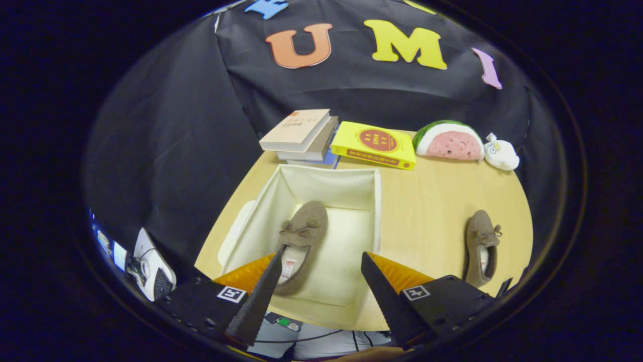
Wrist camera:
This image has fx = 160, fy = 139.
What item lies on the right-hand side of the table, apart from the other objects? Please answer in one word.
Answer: Shoe
Guess how far the yellow book @ (373, 145) is from the lens. Answer in inches. Reply in plain English.
Answer: The camera is 18.9 inches from the yellow book @ (373, 145).
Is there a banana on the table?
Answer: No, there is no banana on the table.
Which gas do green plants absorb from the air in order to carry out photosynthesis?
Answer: Green plants absorb carbon dioxide in order to carry out photosynthesis.
Could you estimate how far the open cream fabric storage box @ (329, 178) is from the camera? Answer in inches. Reply in plain English.
Answer: Maybe 11.4 inches.
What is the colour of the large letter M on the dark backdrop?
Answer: Yellow
